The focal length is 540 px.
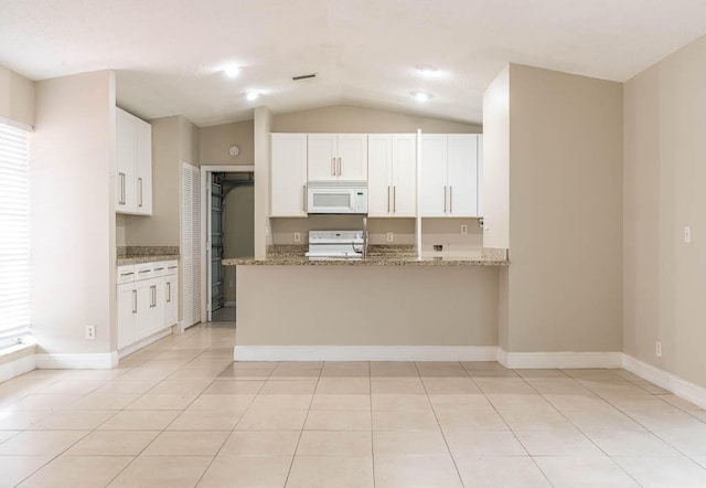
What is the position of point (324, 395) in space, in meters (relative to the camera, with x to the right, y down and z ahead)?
(-0.19, 1.03, 3.65)

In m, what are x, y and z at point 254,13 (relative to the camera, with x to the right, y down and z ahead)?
(-0.69, -1.61, 3.76)

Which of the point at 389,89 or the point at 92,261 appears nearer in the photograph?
the point at 92,261

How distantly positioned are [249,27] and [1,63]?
1.87 metres

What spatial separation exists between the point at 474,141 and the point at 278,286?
3.28 m

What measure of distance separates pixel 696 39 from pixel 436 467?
311 cm

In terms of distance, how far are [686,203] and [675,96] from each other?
752 millimetres

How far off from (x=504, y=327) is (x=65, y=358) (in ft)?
12.0

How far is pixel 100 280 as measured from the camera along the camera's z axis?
14.6 ft

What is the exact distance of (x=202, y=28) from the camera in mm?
3842

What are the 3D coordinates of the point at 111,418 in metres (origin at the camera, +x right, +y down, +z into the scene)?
(-1.44, 1.04, 3.20)

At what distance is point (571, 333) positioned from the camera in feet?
14.4

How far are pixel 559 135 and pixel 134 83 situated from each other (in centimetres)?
378

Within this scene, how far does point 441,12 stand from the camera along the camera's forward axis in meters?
3.61

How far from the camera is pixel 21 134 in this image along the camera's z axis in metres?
4.36

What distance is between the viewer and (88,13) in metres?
3.37

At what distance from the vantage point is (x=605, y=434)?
2918mm

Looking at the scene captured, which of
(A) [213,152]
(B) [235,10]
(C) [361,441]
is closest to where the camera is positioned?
(C) [361,441]

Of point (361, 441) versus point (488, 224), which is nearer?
point (361, 441)

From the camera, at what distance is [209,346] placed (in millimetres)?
5438

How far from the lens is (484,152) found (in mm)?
5160

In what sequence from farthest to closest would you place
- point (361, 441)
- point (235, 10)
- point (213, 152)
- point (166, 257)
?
point (213, 152), point (166, 257), point (235, 10), point (361, 441)

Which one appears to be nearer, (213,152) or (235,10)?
(235,10)
